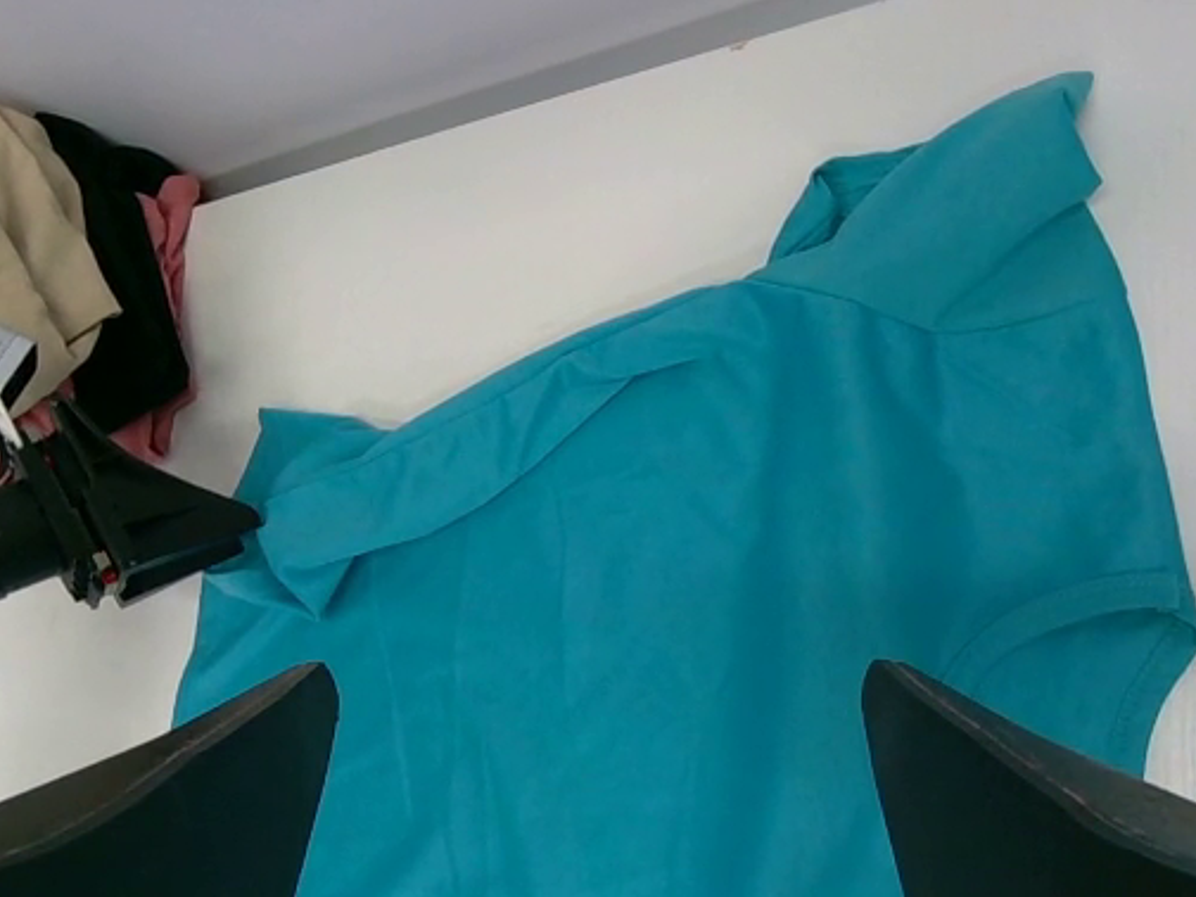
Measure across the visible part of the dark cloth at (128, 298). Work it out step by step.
Physical size ≈ 20.3 cm
Endpoints: (108, 142), (143, 415)
Size in the image = √((143 − 108)² + (415 − 142)²) = 275 px
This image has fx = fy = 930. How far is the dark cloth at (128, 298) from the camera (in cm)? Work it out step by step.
Depth = focal length × physical size / size in the image = 930 × 20.3 / 275 = 68.7 cm
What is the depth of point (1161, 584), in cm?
35.4
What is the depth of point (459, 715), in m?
0.518
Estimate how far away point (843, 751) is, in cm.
41.4
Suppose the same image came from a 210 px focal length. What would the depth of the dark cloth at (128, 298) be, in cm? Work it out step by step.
Depth = focal length × physical size / size in the image = 210 × 20.3 / 275 = 15.5 cm
